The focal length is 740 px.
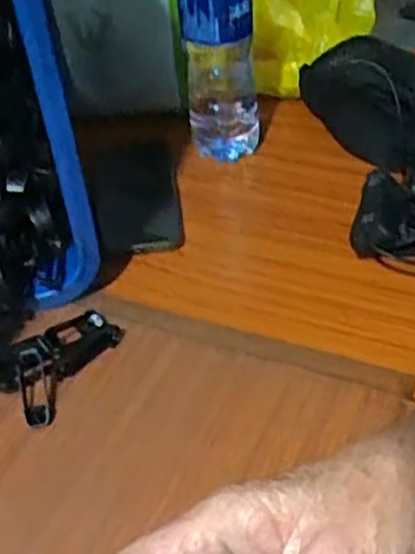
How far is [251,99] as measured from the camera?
26.78 inches

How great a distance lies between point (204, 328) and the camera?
549 mm

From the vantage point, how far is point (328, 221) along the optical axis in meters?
0.631

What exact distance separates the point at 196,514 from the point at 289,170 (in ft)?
1.639

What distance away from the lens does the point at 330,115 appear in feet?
2.448

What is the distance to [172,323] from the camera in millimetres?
551

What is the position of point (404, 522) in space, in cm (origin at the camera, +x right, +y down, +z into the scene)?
(6.4, 8.1, 23.7)

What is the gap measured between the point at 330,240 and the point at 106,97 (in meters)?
0.307

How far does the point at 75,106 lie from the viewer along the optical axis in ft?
2.604

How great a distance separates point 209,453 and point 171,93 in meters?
0.408

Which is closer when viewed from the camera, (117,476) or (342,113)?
(117,476)

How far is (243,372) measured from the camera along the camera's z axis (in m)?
0.517

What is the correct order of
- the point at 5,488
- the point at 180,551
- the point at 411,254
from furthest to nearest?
1. the point at 411,254
2. the point at 5,488
3. the point at 180,551

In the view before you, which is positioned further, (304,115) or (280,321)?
(304,115)

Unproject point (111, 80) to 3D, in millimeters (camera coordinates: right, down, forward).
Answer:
(-98, -201, 760)

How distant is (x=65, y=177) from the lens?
1.609 feet

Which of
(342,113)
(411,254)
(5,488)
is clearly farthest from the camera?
(342,113)

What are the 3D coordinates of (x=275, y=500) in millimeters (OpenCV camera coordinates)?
(23, 75, 245)

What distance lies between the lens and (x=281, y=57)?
2.632 feet

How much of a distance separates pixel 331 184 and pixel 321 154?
56 mm

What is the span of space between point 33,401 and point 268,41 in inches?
19.46

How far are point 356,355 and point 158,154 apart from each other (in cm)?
38.5

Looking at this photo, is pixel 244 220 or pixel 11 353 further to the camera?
pixel 244 220
